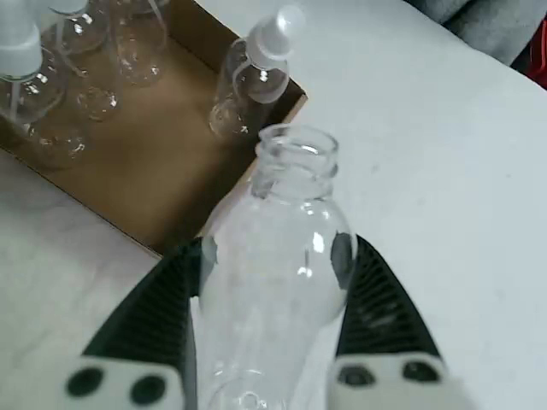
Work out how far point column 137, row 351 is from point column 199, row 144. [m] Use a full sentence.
The direct distance between point column 137, row 351 and point column 199, row 144 works out to 0.250 metres.
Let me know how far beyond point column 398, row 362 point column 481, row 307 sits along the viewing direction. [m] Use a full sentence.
The difference in camera distance, point column 481, row 307 minus point column 398, row 362, is 0.266 metres.
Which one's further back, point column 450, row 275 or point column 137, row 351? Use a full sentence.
Of point column 450, row 275 and point column 137, row 351, the one sitting further away is point column 450, row 275.
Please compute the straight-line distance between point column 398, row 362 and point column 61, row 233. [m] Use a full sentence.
The straight-line distance between point column 398, row 362 and point column 61, row 233 is 0.260 metres.
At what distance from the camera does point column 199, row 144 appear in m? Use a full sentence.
The distance from the camera to point column 199, row 144 is 0.317 metres.
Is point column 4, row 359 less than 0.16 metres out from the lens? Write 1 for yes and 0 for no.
0
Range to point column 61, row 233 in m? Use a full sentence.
Point column 61, row 233 has a depth from the camera of 0.269 metres.
